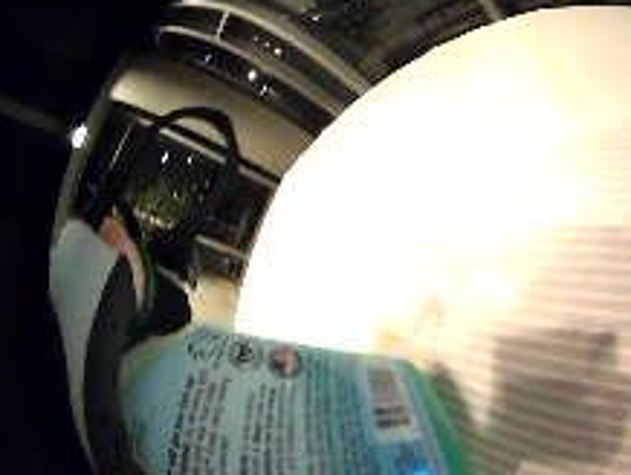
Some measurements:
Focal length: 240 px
Q1. Say the depth of pixel 560,360. Give it in cm. No need to be exact. Leave out the unit.
A1. 4

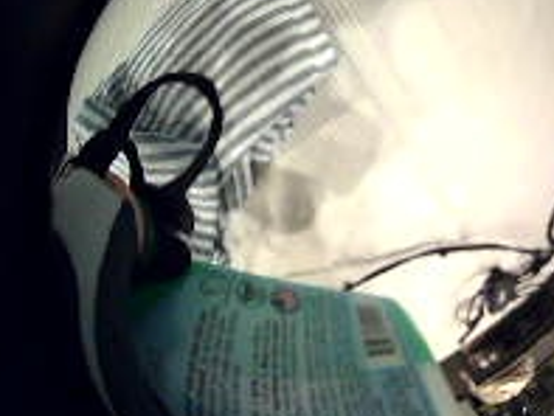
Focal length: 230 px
Q2. Say the depth of pixel 518,147. Give it in cm. No need to be exact. Leave out the unit.
A2. 15

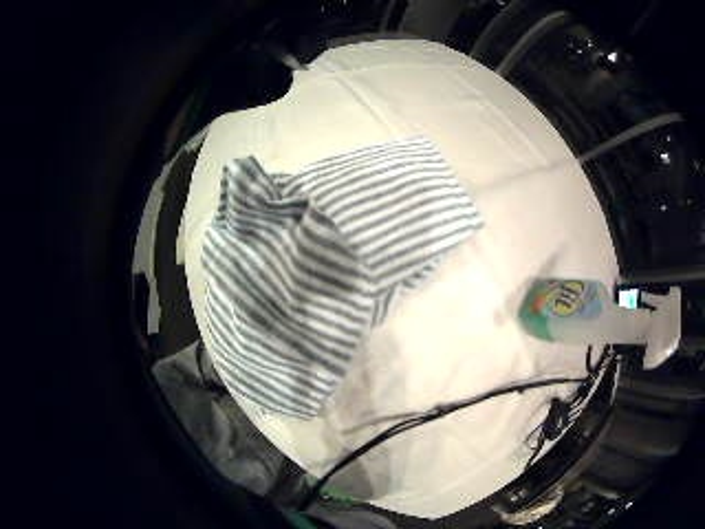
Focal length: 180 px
Q3. Say the depth of pixel 518,221. Give it in cm. No need to be exact. Leave out the unit.
A3. 23

